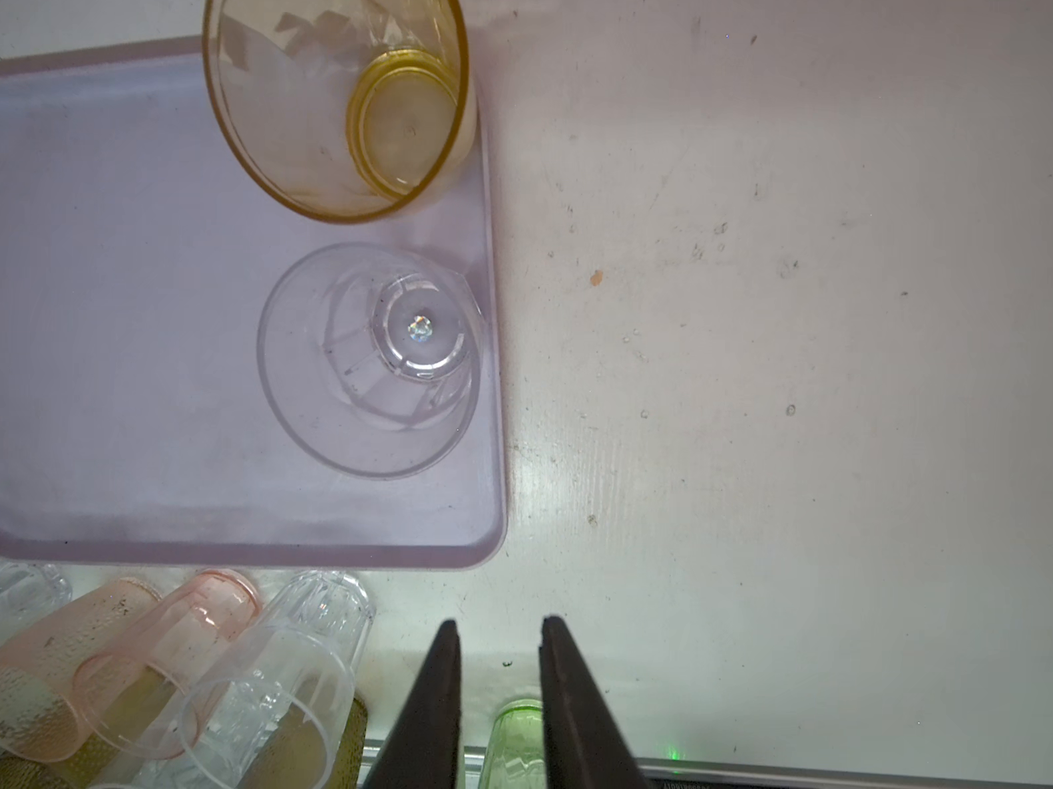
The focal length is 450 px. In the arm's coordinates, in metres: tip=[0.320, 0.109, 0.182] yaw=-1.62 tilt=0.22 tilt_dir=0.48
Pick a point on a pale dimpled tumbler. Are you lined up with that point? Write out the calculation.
Pale dimpled tumbler: pixel (16, 690)
Spot straight below the gripper: (524, 397)
Error right in the image ≈ -0.304 m
Error up in the image ≈ -0.166 m
Image right, in the arm's axes = (cos(yaw), sin(yaw)) = (cos(-1.62), sin(-1.62)) = (-0.049, -0.999)
Image up, in the arm's axes = (-sin(yaw), cos(yaw)) = (0.999, -0.049)
Move = error right × image right + error up × image up = -0.304 × (-0.049, -0.999) + (-0.166) × (0.999, -0.049) = (-0.151, 0.312) m
New position = tip + move = (0.320, 0.109) + (-0.151, 0.312) = (0.169, 0.421) m
Length of the move = √((-0.151)² + 0.312²) = 0.347 m
Lined up (within 0.02 m)? 0.347 ≥ 0.02, so no
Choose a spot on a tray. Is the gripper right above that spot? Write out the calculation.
Tray: pixel (91, 249)
Spot straight below the gripper: (524, 397)
Error right in the image ≈ -0.246 m
Error up in the image ≈ 0.077 m
Image right, in the arm's axes = (cos(yaw), sin(yaw)) = (cos(-1.62), sin(-1.62)) = (-0.049, -0.999)
Image up, in the arm's axes = (-sin(yaw), cos(yaw)) = (0.999, -0.049)
Move = error right × image right + error up × image up = -0.246 × (-0.049, -0.999) + 0.077 × (0.999, -0.049) = (0.089, 0.242) m
New position = tip + move = (0.320, 0.109) + (0.089, 0.242) = (0.409, 0.351) m
Length of the move = √(0.089² + 0.242²) = 0.258 m
Lined up (within 0.02 m)? 0.258 ≥ 0.02, so no
